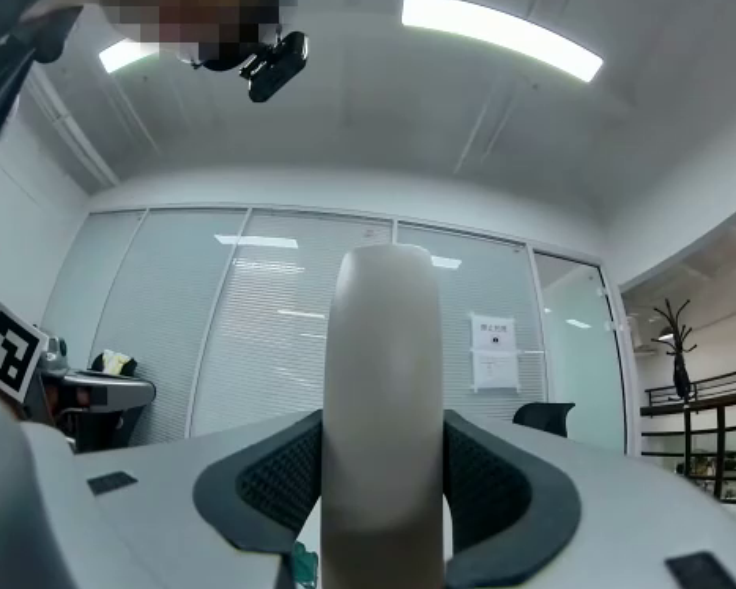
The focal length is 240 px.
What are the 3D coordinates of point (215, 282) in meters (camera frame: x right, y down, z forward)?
(-1.015, -0.081, 1.456)

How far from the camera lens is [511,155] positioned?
202.3cm

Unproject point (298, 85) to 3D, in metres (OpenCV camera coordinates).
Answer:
(-0.672, -1.932, 1.783)

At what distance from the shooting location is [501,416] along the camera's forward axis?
3.877ft

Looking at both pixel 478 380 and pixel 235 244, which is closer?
pixel 478 380

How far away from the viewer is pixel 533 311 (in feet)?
4.724

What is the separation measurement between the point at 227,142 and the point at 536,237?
300.4 centimetres

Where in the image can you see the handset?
(383, 440)

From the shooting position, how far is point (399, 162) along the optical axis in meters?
1.895

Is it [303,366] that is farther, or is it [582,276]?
[582,276]

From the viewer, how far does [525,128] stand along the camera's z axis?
5.731 ft

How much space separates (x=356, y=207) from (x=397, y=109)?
3.771 ft

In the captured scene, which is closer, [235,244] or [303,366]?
[303,366]

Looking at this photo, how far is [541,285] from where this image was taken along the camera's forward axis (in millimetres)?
1552

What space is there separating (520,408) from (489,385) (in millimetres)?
310

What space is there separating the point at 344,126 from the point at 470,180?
1.319 m

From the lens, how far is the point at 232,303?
140.7cm

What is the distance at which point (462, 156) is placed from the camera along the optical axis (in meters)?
1.724
